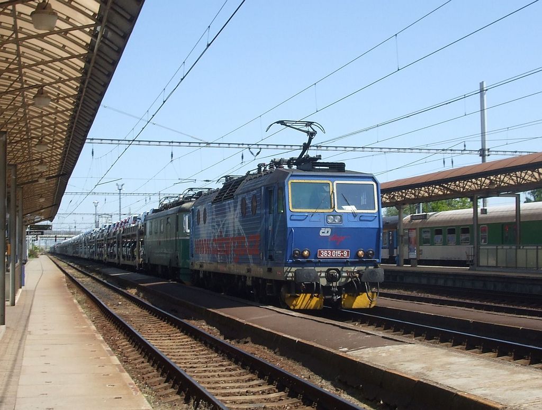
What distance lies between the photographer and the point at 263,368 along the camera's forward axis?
9.41m

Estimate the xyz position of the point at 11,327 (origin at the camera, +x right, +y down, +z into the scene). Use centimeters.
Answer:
(-555, 263, 1446)

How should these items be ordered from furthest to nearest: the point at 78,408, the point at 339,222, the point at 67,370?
the point at 339,222
the point at 67,370
the point at 78,408

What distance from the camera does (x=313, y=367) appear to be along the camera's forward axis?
9695mm

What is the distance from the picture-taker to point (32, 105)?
15234 mm

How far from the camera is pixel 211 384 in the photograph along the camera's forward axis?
902 cm

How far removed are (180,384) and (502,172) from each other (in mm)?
16303

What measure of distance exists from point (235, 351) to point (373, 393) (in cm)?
326

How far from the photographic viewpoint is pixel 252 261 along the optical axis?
16.5 m

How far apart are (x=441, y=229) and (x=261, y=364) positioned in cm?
2677

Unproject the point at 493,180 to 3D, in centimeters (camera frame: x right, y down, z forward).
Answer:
(789, -88, 2395)

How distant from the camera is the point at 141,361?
37.1 feet

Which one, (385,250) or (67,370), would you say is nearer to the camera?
(67,370)

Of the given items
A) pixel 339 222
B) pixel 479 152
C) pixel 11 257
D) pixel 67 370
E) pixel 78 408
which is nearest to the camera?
pixel 78 408

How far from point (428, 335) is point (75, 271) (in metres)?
41.6

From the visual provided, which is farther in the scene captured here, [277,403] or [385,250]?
[385,250]

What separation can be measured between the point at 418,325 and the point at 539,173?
36.6ft

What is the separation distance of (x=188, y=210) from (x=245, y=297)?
300 inches

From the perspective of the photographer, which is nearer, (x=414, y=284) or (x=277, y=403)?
(x=277, y=403)

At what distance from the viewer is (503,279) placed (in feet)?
72.3

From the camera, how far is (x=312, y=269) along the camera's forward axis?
14.2m

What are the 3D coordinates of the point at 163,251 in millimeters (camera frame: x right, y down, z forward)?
(-4862, 2103, 30500)

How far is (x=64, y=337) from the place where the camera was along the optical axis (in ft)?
42.6
